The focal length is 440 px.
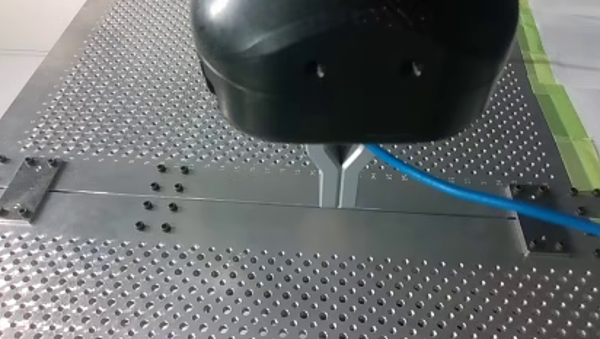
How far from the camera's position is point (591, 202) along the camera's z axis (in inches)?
21.53

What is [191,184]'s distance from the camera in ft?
1.849

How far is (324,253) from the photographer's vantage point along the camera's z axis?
0.499m

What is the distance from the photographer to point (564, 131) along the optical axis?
632 millimetres

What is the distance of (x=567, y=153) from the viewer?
60.3 cm

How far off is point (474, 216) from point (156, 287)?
1.234 feet

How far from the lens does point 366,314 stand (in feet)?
1.480

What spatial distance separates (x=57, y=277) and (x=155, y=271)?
0.103 meters

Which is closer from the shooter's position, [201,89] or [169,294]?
[169,294]

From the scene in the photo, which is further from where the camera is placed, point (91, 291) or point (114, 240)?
point (114, 240)

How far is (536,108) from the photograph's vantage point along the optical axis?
0.664 metres

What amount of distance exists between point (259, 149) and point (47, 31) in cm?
49.9

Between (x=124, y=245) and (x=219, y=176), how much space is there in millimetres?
140

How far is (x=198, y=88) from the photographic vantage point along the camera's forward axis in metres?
0.690

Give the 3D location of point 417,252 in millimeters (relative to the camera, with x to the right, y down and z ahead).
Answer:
(133, 94, 500)

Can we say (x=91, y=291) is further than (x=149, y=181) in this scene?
No

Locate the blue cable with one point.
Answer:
(456, 189)

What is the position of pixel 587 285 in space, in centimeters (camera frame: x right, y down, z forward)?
(31.0, 12.6, 47.2)
